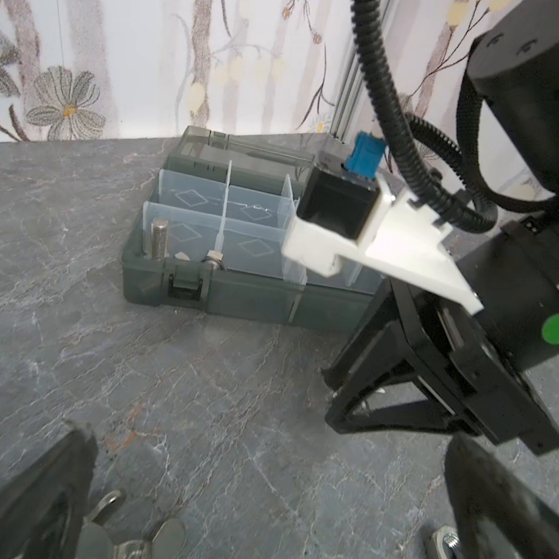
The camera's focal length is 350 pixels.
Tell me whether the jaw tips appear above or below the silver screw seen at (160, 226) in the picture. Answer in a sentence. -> In the picture, the jaw tips are below the silver screw seen at (160, 226).
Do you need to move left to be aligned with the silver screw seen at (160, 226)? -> yep
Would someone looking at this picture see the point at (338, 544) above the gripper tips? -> Nope.
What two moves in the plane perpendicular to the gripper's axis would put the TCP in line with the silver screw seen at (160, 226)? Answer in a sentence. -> Go 3.5in left and 1.3in down.
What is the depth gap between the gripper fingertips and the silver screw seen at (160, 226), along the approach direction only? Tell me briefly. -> 8.3in along the approach axis.
